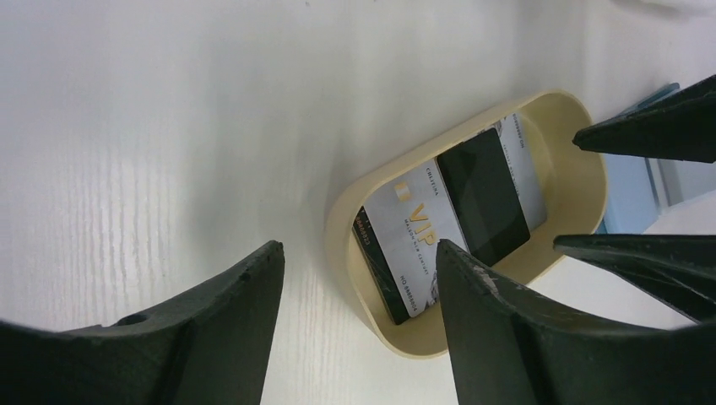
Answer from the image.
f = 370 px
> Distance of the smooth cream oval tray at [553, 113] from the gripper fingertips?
18.2 centimetres.
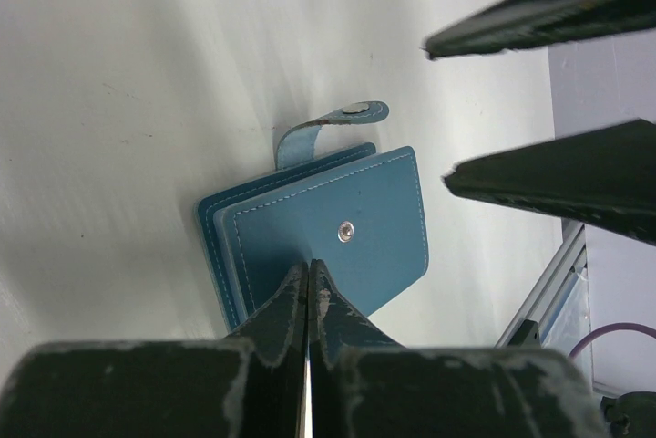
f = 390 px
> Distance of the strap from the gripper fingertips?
6.0 centimetres.
